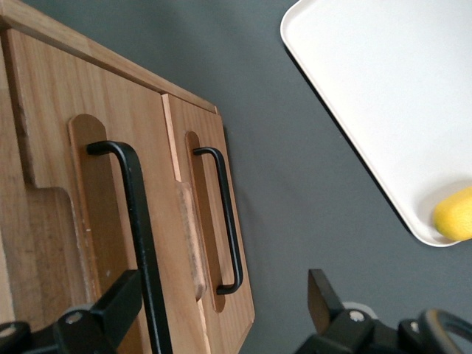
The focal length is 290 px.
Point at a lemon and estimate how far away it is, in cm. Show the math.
Pixel: (453, 212)
Edge pixels: (452, 195), (452, 240)
Apparent size = 240 - 195 = 45 px
Physical size: about 5.3 cm
Depth = focal length * physical size / apparent size = 290 * 5.3 / 45 = 34.2 cm
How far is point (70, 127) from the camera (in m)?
0.179
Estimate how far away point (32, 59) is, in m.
0.164
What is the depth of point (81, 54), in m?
0.202
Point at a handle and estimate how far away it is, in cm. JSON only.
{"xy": [223, 289], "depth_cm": 32.2}
